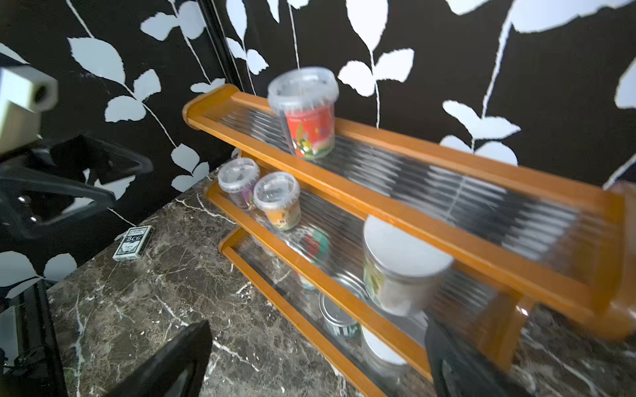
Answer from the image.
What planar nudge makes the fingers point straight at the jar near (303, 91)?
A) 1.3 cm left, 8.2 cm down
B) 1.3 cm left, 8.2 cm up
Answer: B) 1.3 cm left, 8.2 cm up
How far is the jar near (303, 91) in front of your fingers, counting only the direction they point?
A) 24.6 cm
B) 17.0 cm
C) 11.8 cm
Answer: B) 17.0 cm
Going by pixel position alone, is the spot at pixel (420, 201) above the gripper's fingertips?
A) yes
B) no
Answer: A) yes
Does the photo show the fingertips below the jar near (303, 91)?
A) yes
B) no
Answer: A) yes
